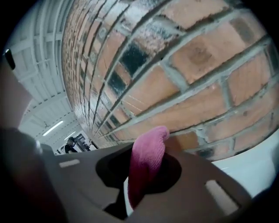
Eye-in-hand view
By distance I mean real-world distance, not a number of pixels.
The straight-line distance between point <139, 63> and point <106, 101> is 147mm.
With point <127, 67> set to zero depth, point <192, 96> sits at -27mm.
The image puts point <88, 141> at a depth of 2420mm.
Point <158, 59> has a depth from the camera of 74mm.
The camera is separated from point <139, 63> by 89mm.
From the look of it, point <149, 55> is 77mm from the camera.
